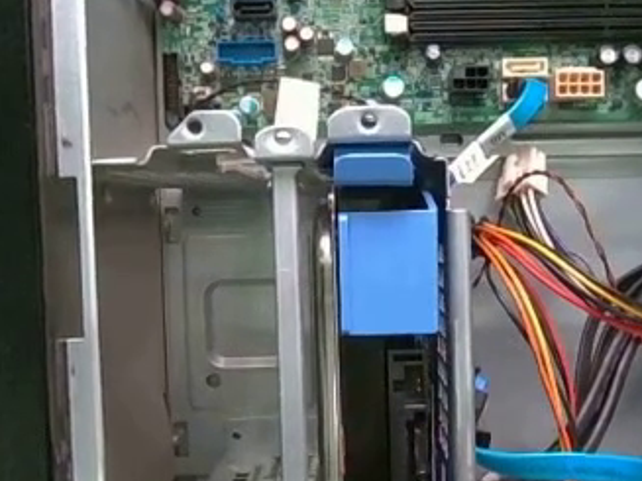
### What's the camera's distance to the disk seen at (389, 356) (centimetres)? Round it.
~17 cm

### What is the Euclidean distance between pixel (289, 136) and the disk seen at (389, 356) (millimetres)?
~52 mm

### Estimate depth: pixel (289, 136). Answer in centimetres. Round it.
~16 cm

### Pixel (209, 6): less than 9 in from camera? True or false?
False

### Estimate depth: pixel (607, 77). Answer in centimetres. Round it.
~30 cm

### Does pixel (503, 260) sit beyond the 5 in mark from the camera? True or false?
True

